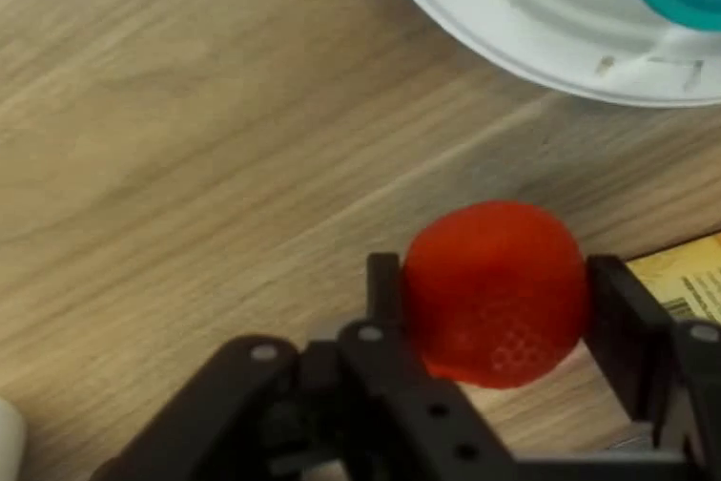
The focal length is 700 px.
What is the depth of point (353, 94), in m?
0.213
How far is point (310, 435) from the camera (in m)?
0.117
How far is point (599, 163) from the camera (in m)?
0.231
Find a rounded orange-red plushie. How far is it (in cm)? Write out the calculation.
Pixel: (495, 295)
Edges: (495, 200), (495, 388)
Size in pixels = 388 - 200 = 188 px
Actual size ≈ 4.3 cm
Distance from the camera = focal length * actual size / size in pixels = 700 * 4.3 / 188 = 16.0 cm
